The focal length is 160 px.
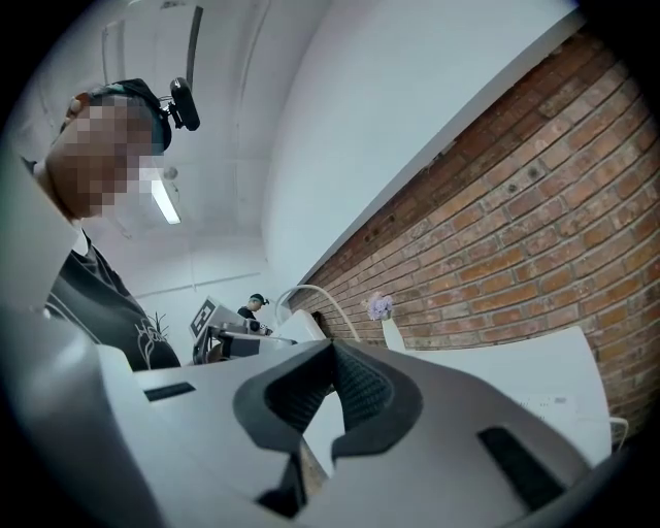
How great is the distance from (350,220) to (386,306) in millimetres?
431

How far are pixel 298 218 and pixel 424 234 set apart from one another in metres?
0.99

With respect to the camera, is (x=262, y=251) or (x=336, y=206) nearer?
(x=336, y=206)

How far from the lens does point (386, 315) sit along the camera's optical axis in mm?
643

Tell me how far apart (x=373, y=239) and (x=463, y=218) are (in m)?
0.44

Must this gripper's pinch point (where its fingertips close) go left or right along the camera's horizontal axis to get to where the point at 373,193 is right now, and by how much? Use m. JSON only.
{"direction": "right", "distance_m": 0.179}

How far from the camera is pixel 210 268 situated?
249.0 cm

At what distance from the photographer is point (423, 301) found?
24.09 inches

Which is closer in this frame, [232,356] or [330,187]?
[232,356]

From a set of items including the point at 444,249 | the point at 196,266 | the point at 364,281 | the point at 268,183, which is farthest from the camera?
the point at 196,266

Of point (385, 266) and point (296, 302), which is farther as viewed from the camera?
point (296, 302)

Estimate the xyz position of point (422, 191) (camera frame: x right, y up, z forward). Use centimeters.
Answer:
(36.4, 29.1, 53.3)

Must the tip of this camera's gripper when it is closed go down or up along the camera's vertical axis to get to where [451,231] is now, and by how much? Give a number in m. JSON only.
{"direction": "up", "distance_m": 0.171}

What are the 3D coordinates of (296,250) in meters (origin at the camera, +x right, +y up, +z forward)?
(-0.320, 0.132, 1.425)

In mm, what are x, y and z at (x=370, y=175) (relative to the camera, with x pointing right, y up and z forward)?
(162, 359, 570)

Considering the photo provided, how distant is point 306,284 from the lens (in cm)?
174.5

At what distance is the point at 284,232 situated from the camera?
1701 millimetres

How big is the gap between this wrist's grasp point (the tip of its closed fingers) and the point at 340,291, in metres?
1.08

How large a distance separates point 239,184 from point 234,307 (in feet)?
6.68

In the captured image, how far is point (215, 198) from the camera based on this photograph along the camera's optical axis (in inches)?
80.73

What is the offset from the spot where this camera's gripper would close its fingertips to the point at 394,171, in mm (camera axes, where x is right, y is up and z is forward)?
(231, 378, 370)

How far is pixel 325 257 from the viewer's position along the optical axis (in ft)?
3.55

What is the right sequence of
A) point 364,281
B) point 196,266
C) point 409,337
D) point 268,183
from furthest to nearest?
point 196,266, point 268,183, point 364,281, point 409,337

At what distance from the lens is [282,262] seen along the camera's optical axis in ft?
6.48

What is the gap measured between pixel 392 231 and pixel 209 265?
10.319ft

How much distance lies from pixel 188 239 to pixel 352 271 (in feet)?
11.24

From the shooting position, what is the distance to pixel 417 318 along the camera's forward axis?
647 millimetres
